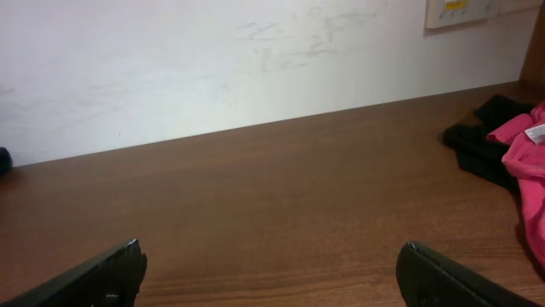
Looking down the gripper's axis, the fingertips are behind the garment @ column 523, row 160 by 23.2 centimeters.
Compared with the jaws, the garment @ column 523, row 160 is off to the right.
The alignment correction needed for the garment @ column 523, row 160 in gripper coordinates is 30.9 centimeters to the right and 7.7 centimeters down.
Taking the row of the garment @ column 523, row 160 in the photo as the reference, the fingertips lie below it.
